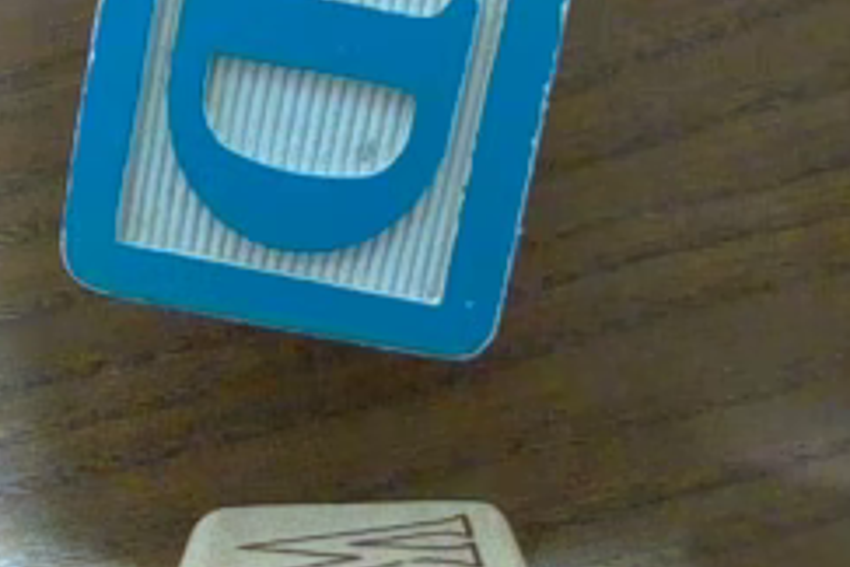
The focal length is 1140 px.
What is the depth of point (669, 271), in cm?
10.7
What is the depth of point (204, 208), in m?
0.076
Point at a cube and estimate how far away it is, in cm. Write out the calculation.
Location: (327, 29)
Edge pixels: (92, 56), (534, 145)
Span in pixels = sqrt((534 - 92)**2 + (145 - 56)**2) = 451 px
True span ~ 3.0 cm
Distance = focal length * true span / span in pixels = 1140 * 3.0 / 451 = 7.6 cm
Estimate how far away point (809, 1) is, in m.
0.103
